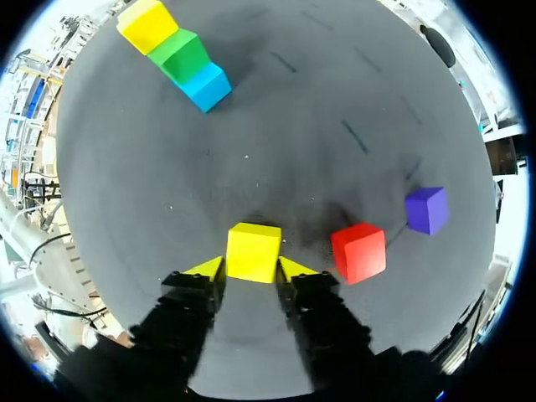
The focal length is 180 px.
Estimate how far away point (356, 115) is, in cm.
11.7
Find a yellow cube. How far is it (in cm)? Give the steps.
Location: (254, 244)
Opposite edges: (227, 248), (277, 256)
Size in pixels = sqrt((277 - 227)^2 + (256 - 248)^2) = 51 px
True size: about 2.9 cm
Depth = focal length * true size / size in pixels = 180 * 2.9 / 51 = 10.2 cm
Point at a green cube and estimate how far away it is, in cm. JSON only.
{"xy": [181, 56], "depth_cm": 7.8}
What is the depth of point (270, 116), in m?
0.126
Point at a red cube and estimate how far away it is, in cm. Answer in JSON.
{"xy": [358, 244], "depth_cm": 9.1}
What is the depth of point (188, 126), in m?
0.134
